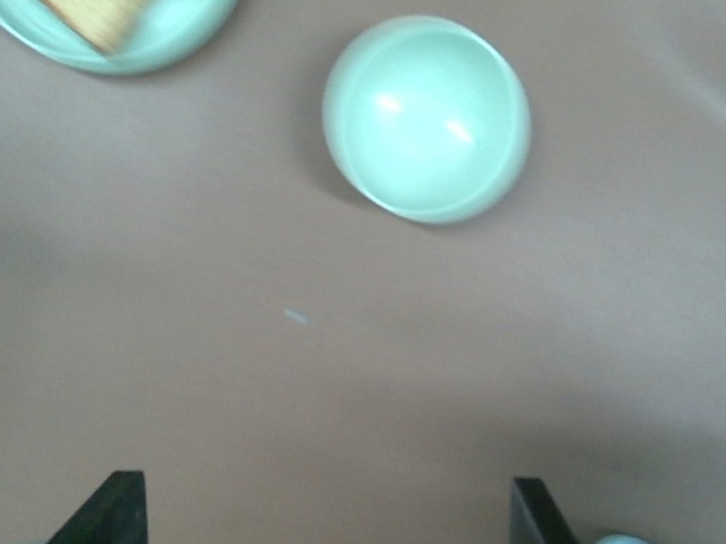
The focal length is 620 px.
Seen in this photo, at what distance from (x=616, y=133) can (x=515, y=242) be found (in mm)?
120

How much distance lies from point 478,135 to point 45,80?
0.328 metres

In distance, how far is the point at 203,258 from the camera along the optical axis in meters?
0.482

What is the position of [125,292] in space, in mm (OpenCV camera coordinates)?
(-184, 16, 480)

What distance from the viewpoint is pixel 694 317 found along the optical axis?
0.515m

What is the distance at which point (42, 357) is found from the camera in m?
0.480

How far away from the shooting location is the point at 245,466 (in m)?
0.499

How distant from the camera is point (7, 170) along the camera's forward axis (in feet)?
1.530

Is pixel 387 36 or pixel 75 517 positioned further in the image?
pixel 387 36

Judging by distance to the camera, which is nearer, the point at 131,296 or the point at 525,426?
the point at 131,296

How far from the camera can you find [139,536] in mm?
150

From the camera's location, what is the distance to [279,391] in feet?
1.626

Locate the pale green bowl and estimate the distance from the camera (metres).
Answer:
(426, 119), 0.474 metres

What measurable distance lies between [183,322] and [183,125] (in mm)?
151

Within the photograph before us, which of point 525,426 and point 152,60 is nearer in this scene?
point 152,60

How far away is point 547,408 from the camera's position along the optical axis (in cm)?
51.3

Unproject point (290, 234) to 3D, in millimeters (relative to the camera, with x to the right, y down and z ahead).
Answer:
(-57, -29, 486)

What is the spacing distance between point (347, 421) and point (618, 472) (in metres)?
0.236
